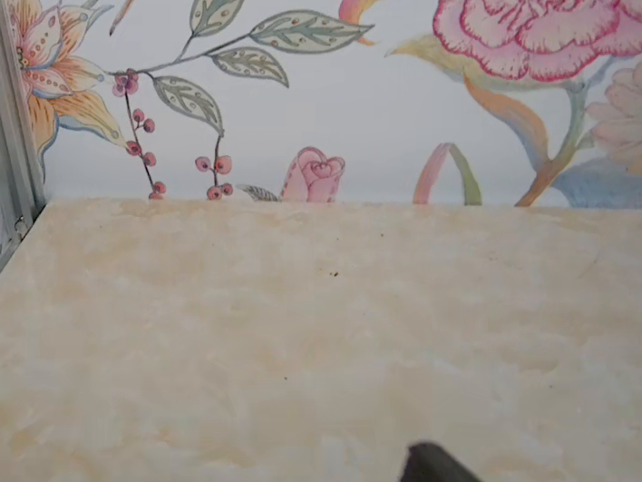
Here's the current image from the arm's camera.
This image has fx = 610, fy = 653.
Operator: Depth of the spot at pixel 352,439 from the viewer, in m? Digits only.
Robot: 0.357
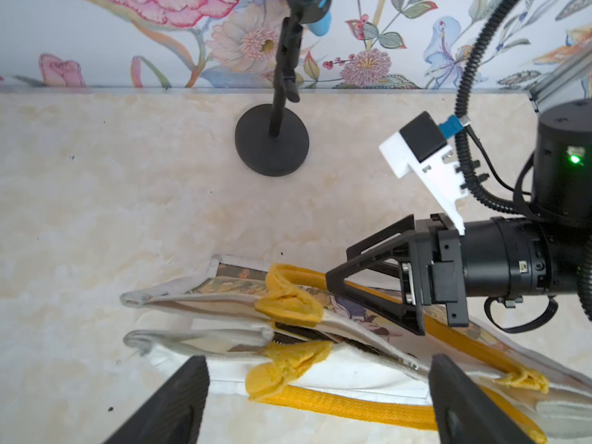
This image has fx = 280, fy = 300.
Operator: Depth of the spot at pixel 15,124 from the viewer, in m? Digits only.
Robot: 0.382
